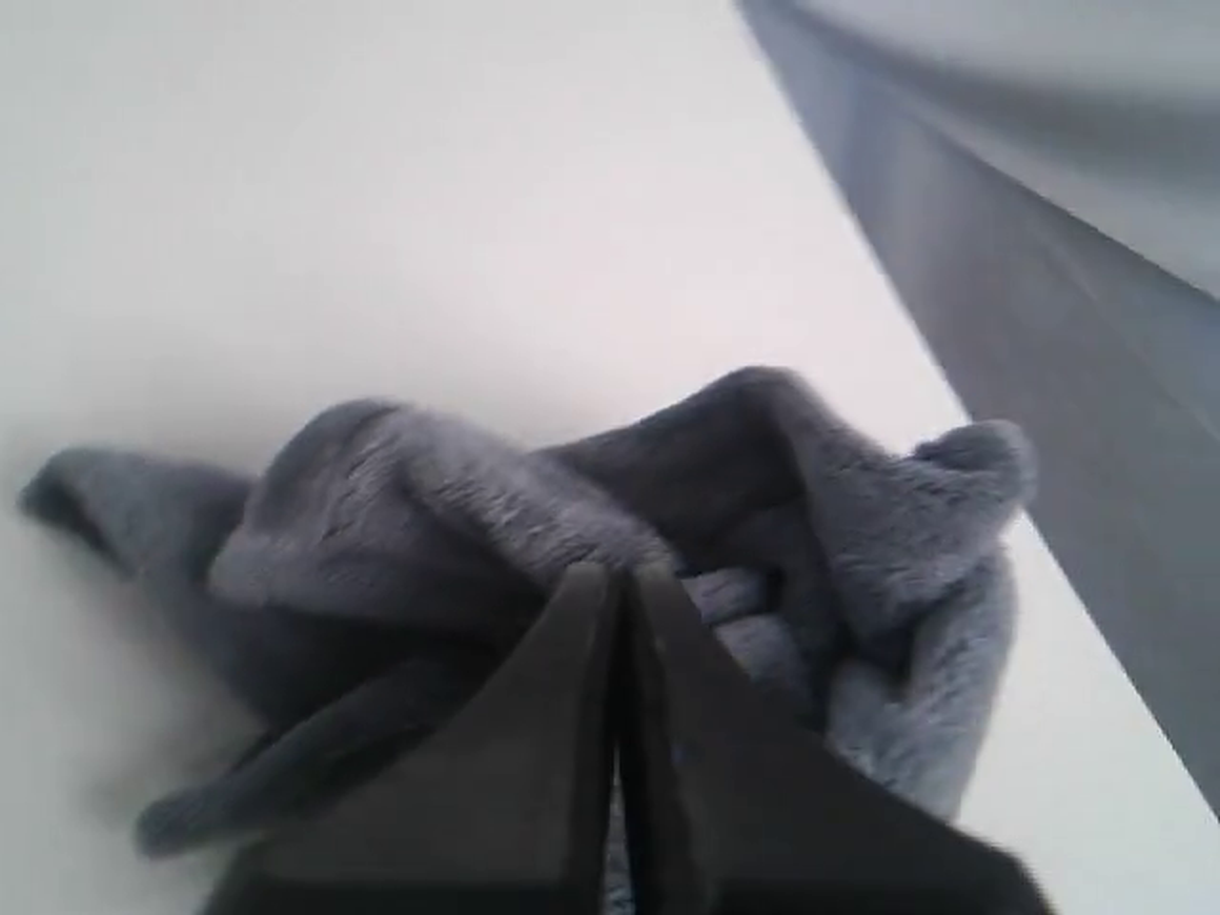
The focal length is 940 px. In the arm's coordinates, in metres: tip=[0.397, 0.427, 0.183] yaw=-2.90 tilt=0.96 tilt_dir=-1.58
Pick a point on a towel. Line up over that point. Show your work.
Towel: pixel (763, 477)
Going straight down, the gripper lands at: (379, 870)
Gap right in the image ≈ 0.074 m
Gap up in the image ≈ 0.087 m
Image right, in the arm's axes = (cos(yaw), sin(yaw)) = (cos(-2.90), sin(-2.90)) = (-0.971, -0.239)
Image up, in the arm's axes = (-sin(yaw), cos(yaw)) = (0.239, -0.971)
Move = gap right × image right + gap up × image up = 0.074 × (-0.971, -0.239) + 0.087 × (0.239, -0.971) = (-0.051, -0.102) m
Goal = tip + move = (0.397, 0.427) + (-0.051, -0.102) = (0.346, 0.325) m
Distance to move = √((-0.051)² + (-0.102)²) = 0.114 m
Lined up before the move (within 0.02 m)? 0.114 ≥ 0.02, so no
